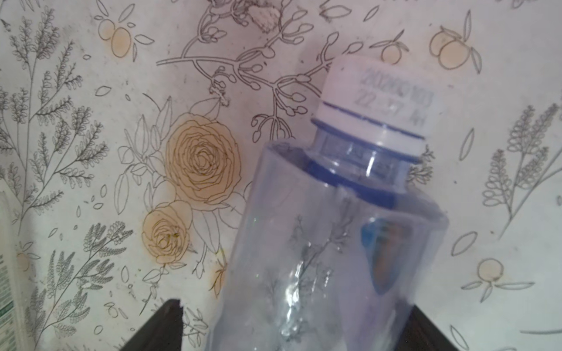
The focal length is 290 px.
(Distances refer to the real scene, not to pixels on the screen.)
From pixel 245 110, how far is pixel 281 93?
0.02 metres

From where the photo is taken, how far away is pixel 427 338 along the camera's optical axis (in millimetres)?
77

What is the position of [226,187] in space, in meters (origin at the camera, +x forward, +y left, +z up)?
(0.133, 0.024, -0.005)

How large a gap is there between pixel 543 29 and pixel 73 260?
0.23 m

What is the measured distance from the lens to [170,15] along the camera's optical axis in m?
0.13

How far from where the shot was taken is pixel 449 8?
95 mm

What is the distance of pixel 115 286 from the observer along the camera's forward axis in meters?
0.16

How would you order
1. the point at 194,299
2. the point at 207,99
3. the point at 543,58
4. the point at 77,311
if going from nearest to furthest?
the point at 543,58 < the point at 207,99 < the point at 194,299 < the point at 77,311

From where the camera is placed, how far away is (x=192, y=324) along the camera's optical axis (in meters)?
0.15

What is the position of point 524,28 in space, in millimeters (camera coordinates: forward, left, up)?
(90, -79, 45)

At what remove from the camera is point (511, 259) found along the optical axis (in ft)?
0.34

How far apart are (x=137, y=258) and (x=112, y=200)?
0.100 ft

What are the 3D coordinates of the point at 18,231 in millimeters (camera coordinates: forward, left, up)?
(179, 154, -30)

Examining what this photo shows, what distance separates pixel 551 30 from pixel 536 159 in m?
0.04

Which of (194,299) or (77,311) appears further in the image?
(77,311)

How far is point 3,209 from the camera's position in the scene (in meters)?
0.15

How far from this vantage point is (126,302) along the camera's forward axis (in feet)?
0.53

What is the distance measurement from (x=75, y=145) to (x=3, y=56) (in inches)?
2.53

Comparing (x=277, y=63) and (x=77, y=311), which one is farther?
(x=77, y=311)

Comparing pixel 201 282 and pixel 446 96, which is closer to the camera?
pixel 446 96

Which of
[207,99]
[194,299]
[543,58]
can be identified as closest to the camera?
[543,58]

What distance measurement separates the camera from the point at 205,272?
0.14 m
